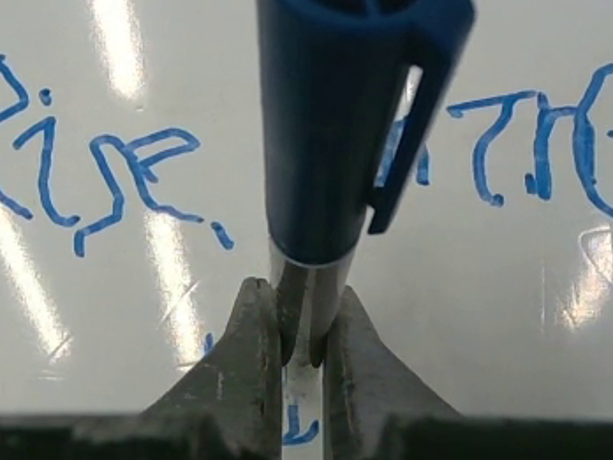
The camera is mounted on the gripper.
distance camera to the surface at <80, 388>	20.4 cm
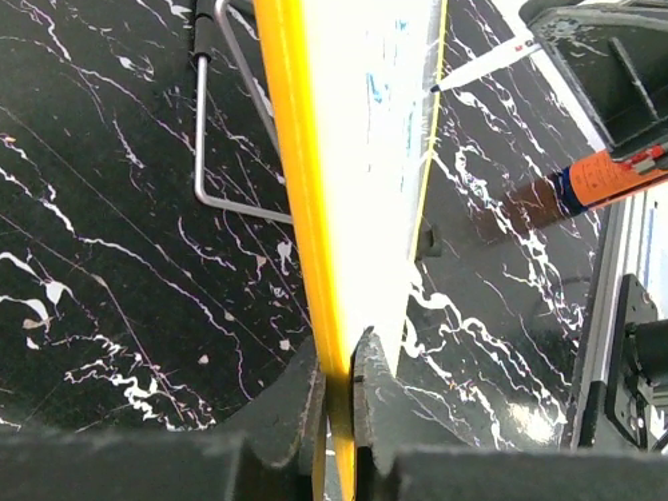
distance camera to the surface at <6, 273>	21.6 cm
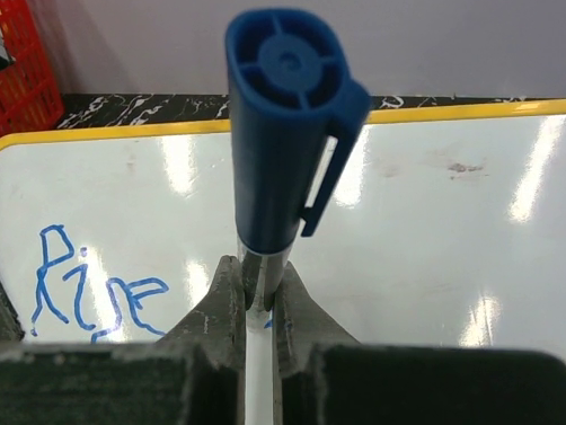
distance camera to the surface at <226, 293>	11.0 cm
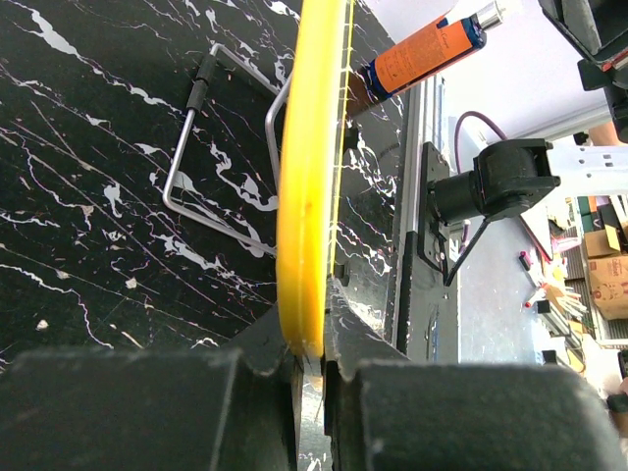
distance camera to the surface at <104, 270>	21.9 cm
